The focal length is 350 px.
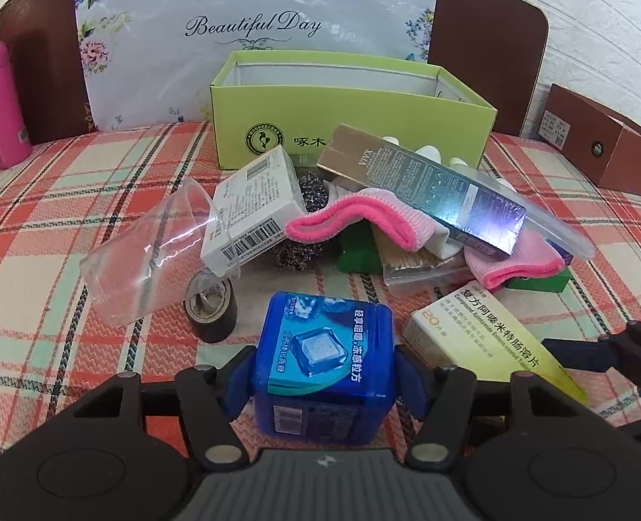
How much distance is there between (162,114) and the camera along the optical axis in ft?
1.389

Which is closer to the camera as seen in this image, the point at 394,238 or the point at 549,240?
the point at 394,238

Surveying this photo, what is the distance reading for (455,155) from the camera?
0.332m

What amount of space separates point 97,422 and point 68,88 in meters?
0.511

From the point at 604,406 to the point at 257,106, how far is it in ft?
1.199

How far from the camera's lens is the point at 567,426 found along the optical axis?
57 mm

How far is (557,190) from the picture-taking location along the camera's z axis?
378mm

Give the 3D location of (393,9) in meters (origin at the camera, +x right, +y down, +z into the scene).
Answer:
(0.094, -0.328, 0.364)

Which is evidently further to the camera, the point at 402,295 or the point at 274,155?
the point at 274,155

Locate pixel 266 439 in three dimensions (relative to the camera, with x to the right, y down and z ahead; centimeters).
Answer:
(-2.6, 8.5, 15.0)

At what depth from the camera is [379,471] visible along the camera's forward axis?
5.4 cm

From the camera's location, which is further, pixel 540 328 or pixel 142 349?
pixel 540 328

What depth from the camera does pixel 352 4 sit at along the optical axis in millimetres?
356

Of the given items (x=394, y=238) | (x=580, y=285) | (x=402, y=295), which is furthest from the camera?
(x=580, y=285)

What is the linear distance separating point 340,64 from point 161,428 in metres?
0.427

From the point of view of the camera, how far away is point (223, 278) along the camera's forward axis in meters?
0.202

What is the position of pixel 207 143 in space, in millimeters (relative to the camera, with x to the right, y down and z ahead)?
(-128, -132, 365)

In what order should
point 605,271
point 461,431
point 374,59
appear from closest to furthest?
point 461,431 < point 605,271 < point 374,59

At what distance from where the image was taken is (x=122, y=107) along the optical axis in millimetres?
402

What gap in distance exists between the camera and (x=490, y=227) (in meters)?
0.207

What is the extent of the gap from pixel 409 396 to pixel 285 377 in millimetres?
44

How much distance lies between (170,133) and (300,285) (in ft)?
0.956

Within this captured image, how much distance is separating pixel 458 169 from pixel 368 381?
21.2 centimetres
